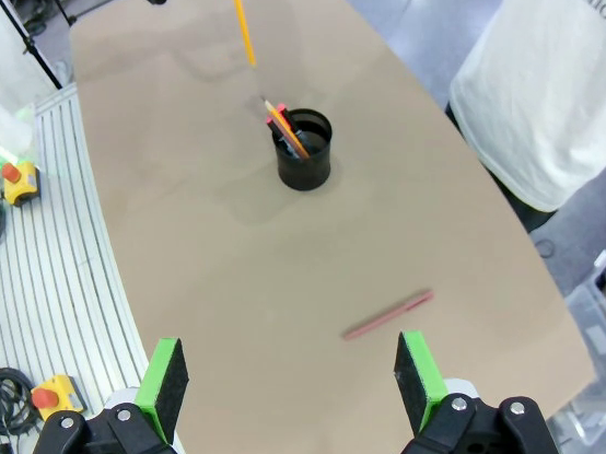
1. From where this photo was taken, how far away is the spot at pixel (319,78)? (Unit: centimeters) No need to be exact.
about 69 cm
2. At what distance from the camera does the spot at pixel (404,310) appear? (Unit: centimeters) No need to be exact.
about 53 cm
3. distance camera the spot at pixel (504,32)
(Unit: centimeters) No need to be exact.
about 57 cm
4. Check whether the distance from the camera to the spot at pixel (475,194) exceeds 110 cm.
no
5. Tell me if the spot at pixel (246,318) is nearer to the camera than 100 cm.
yes
